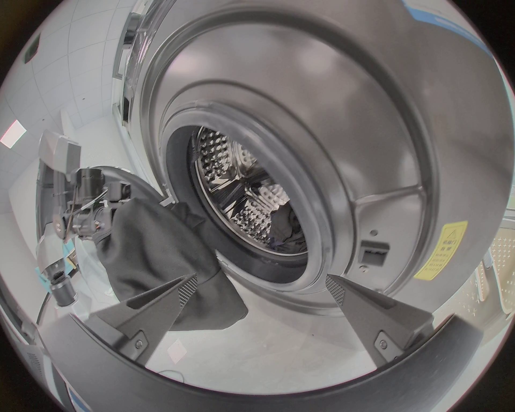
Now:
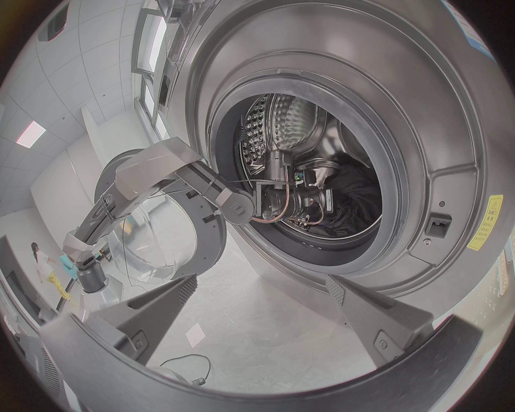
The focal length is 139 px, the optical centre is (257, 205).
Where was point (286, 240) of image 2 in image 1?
[244, 256]
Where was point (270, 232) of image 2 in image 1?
[228, 248]
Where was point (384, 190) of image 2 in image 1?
[301, 218]
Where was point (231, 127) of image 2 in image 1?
[181, 148]
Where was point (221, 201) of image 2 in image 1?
moved
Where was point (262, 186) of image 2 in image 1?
moved
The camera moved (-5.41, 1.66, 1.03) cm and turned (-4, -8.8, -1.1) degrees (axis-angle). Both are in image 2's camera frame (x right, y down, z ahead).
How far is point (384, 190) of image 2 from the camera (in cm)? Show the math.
In image 1: (301, 218)
Lens distortion: too large to triangulate
Estimated depth ~ 8.9 cm
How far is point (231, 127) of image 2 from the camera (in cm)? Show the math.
In image 1: (181, 148)
Lens distortion: too large to triangulate
Estimated depth ~ 21.0 cm
